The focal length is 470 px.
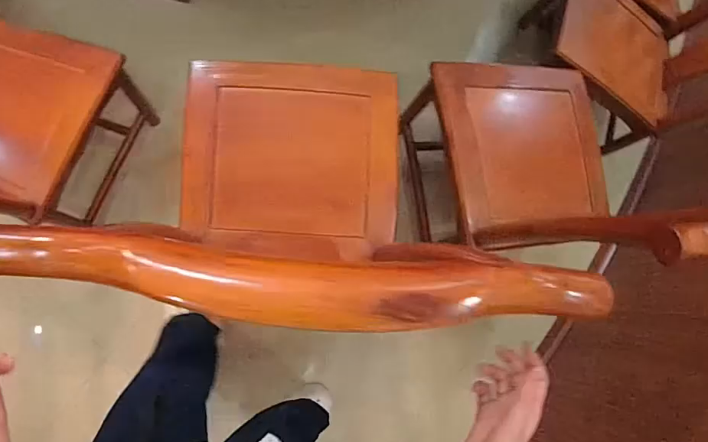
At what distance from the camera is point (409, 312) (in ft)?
1.041

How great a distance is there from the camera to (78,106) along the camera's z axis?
81.9 centimetres

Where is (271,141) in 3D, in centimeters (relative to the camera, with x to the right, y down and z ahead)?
(-15.7, -15.6, 90.0)

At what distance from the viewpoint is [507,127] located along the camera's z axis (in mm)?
1001

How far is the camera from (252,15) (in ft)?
4.832

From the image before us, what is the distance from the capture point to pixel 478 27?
1.599m

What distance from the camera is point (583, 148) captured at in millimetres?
1063

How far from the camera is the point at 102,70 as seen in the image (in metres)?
0.856

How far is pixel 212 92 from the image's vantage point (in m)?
0.894

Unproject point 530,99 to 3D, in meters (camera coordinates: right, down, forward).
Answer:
(0.422, -0.281, 1.019)

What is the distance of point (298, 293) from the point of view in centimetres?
30.5
